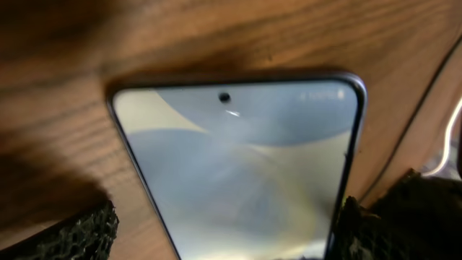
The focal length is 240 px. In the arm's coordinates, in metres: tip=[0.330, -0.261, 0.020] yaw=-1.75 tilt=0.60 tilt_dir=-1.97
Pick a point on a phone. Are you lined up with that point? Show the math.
Phone: pixel (240, 143)
Spot straight below the gripper: (229, 213)
Error right in the picture ≈ 0.003 m
Error up in the picture ≈ 0.036 m
Picture right, in the arm's axes = (cos(yaw), sin(yaw)) = (cos(-1.75), sin(-1.75)) = (-0.178, -0.984)
Picture up, in the arm's axes = (-sin(yaw), cos(yaw)) = (0.984, -0.178)
Move = error right × picture right + error up × picture up = 0.003 × (-0.178, -0.984) + 0.036 × (0.984, -0.178) = (0.035, -0.009) m
Target = tip + move = (0.330, -0.261) + (0.035, -0.009) = (0.365, -0.270) m
Length of the move = √(0.035² + (-0.009)²) = 0.036 m
Lined up (within 0.02 m)? 0.036 ≥ 0.02, so no
